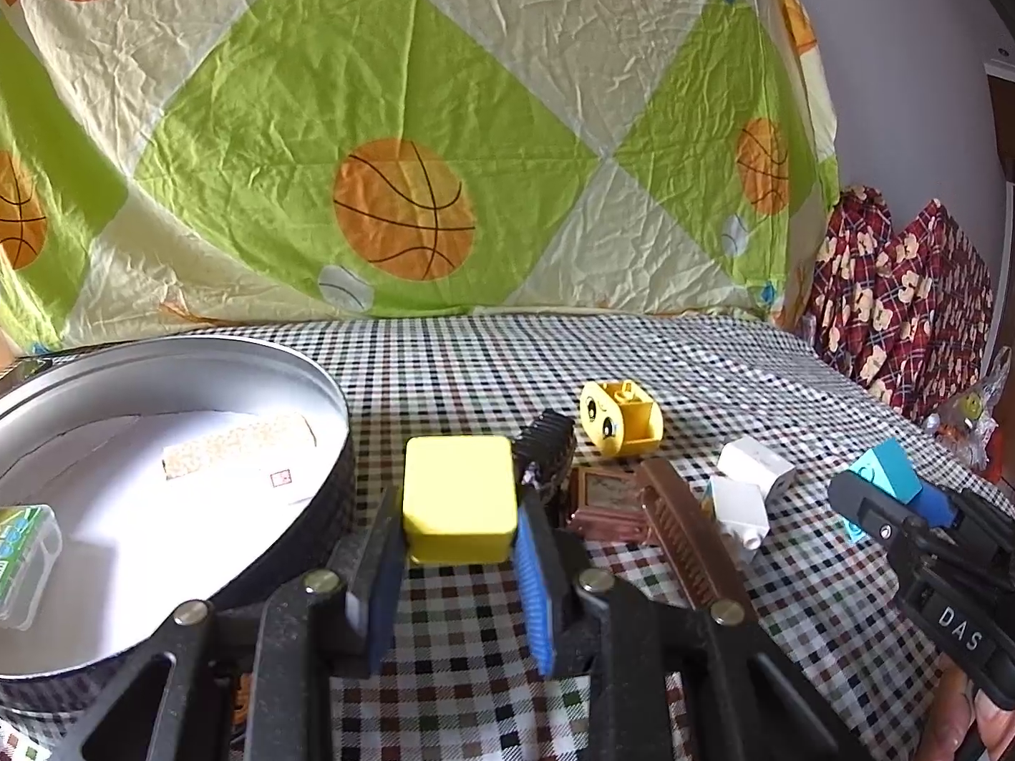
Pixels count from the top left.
The rounded block @ (459, 497) stays where it is. Does the round metal tin @ (298, 363) need to be moved left or right to reach it? Answer: right
Using the round metal tin @ (298, 363) as the baseline, is the rounded block @ (459, 497) farther from the camera or closer to it? Answer: closer
Vertically in the image, from the rounded block @ (459, 497) to the round metal tin @ (298, 363): up or down? Answer: up
Does the rounded block @ (459, 497) span more than 6 centimeters in width? True or false? Answer: False.
